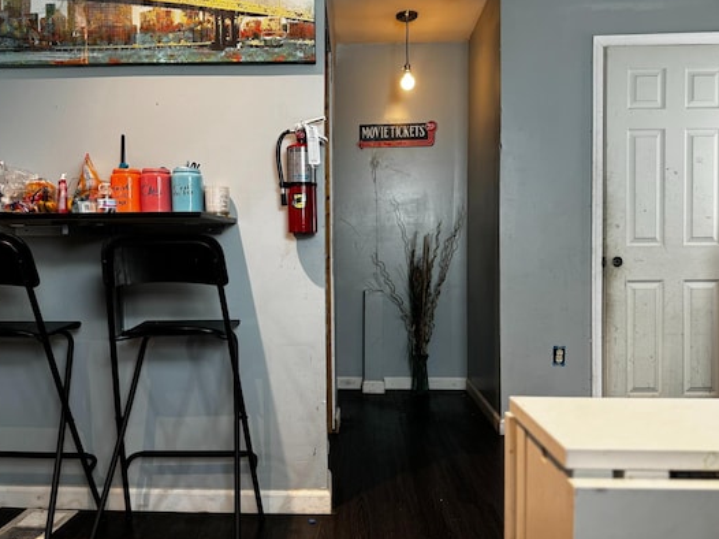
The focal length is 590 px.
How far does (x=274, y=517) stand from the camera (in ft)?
7.46

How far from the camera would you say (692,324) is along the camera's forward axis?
341 cm

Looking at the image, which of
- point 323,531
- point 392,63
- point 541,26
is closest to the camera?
point 323,531

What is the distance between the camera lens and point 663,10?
11.1 feet

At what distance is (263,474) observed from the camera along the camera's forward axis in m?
2.31

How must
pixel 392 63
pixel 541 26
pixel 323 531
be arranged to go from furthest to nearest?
pixel 392 63
pixel 541 26
pixel 323 531

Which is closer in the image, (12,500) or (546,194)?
(12,500)

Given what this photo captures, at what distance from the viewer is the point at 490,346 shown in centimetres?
376

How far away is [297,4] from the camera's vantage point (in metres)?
2.26

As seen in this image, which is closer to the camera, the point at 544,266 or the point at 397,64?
the point at 544,266

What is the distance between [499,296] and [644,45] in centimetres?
159

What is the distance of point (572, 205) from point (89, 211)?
2.57 meters

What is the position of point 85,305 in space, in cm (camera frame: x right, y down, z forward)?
(-110, 15, 230)

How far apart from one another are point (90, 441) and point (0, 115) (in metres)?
1.36

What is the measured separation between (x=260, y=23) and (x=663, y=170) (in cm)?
240

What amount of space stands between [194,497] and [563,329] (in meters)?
2.22

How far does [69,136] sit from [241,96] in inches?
27.9

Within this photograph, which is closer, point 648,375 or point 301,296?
point 301,296

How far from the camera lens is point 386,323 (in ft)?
14.9

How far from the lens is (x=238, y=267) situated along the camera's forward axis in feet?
7.56

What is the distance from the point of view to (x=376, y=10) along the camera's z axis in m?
3.92

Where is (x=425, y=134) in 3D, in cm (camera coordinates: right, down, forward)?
(50, -102, 450)

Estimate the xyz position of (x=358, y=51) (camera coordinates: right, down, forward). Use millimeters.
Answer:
(-9, -1674, 4538)
